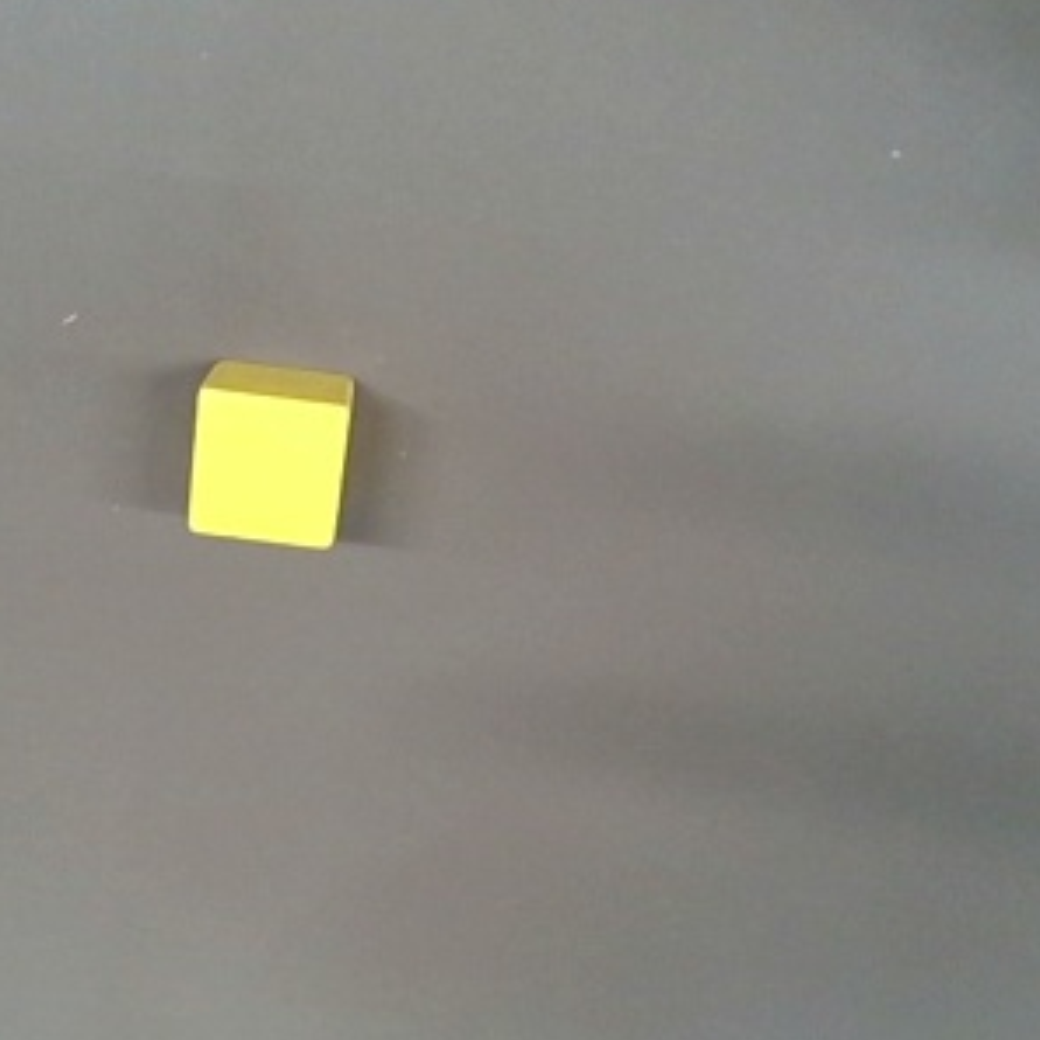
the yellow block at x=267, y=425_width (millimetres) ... 50
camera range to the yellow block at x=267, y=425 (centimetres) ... 44
